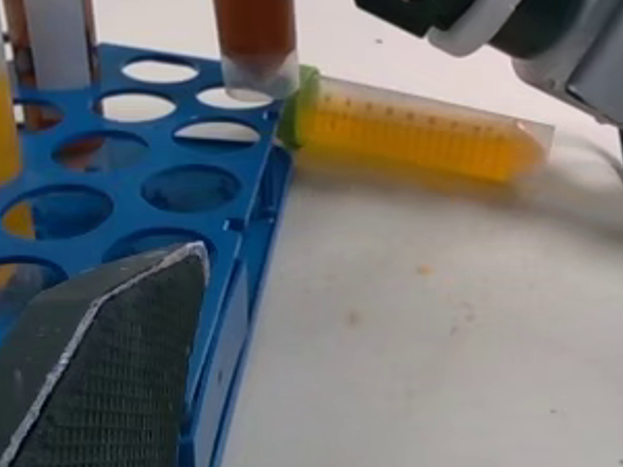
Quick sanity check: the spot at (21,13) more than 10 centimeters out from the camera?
yes
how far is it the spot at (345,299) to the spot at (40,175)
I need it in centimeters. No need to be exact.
10 centimeters
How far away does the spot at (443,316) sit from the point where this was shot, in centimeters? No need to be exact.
27 centimeters
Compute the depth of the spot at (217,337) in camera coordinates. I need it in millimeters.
204 millimeters
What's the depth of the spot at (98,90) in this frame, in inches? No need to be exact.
12 inches
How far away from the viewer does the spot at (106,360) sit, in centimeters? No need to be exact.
8 centimeters
